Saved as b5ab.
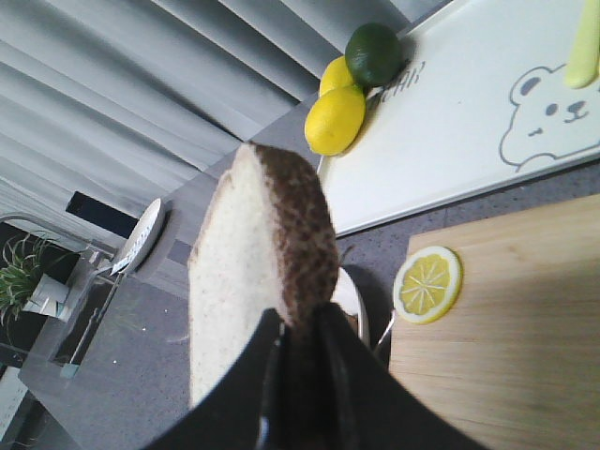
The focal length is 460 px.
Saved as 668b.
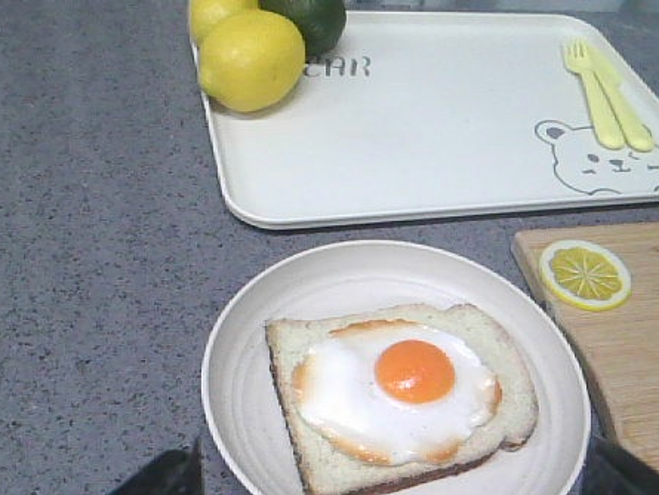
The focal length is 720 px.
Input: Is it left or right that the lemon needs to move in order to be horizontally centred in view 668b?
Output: left
